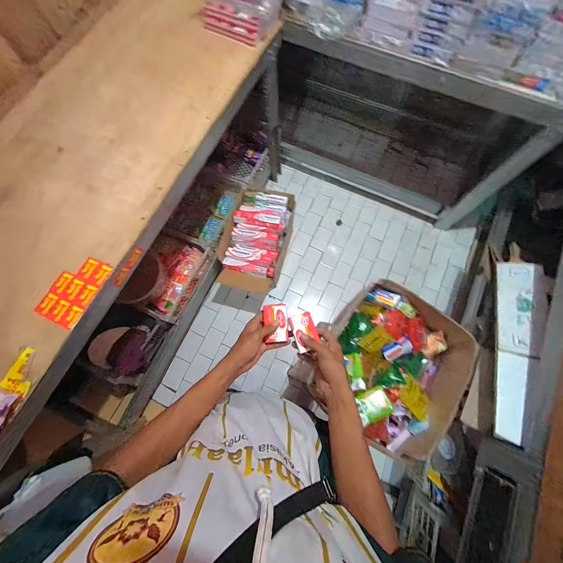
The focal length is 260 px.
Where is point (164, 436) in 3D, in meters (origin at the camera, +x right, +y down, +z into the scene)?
(-0.186, 0.245, 0.410)

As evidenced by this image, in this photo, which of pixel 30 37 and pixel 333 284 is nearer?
pixel 30 37

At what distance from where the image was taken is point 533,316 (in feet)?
2.601

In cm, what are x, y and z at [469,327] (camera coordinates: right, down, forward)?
(84.5, 20.7, 116.5)

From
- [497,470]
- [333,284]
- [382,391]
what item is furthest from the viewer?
[333,284]

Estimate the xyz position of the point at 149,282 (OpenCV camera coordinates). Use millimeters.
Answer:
(-652, 5, 1277)

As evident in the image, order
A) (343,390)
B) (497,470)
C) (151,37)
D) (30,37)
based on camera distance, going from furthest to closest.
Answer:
(151,37) > (30,37) > (497,470) > (343,390)

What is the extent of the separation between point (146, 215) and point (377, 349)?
0.707 metres

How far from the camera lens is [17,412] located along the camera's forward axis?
1.894 ft

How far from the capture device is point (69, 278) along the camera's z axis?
2.144 ft

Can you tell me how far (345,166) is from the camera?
69.36 inches

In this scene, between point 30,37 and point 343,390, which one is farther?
point 30,37

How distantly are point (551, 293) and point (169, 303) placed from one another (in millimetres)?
1430

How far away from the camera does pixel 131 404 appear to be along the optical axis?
3.827 ft

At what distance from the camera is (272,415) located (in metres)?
0.475

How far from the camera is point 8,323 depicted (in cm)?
71.4

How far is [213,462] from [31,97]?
3.854 feet

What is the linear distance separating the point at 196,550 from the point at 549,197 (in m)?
1.700

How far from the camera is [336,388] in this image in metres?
0.466

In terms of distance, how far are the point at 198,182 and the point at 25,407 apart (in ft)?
3.852

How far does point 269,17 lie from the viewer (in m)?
0.856

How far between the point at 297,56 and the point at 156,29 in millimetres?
765

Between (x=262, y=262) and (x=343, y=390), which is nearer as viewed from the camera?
(x=343, y=390)
